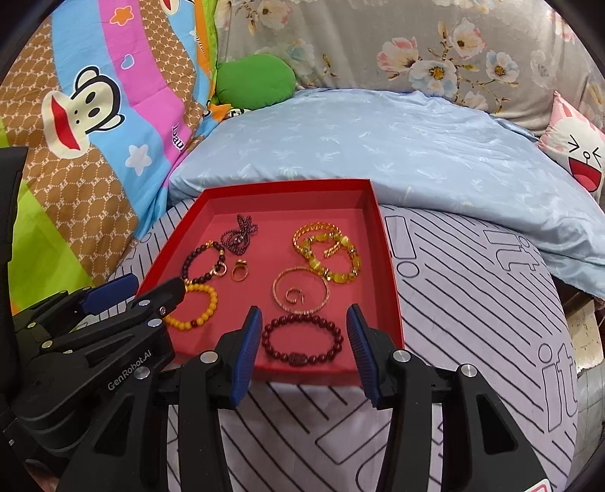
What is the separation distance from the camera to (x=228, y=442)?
13.5 centimetres

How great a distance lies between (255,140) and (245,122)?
21.1 centimetres

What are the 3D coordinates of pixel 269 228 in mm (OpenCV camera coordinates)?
(-46, -34, 309)

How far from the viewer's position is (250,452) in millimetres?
129

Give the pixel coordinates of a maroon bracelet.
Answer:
(303,341)

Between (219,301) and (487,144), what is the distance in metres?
0.719

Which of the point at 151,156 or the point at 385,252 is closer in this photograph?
the point at 385,252

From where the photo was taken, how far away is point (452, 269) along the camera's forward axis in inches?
9.03

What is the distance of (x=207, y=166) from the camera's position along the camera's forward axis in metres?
0.406

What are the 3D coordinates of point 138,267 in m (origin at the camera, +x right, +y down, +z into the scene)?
(-0.244, 0.019, 0.285)

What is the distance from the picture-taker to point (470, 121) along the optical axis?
0.570 metres

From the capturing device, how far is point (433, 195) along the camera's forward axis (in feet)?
0.951

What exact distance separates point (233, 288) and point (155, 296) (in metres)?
0.131

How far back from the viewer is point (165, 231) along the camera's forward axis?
0.341 metres

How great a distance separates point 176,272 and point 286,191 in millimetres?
179

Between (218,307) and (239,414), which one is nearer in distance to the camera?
(239,414)

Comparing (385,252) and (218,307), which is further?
(218,307)

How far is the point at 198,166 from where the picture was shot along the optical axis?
1.355 feet
